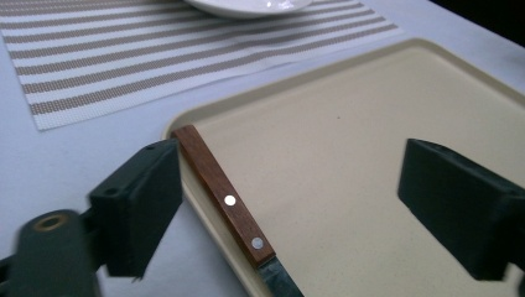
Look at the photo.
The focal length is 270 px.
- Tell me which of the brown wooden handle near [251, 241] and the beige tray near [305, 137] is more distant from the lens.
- the beige tray
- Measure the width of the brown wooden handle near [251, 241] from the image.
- 13 millimeters
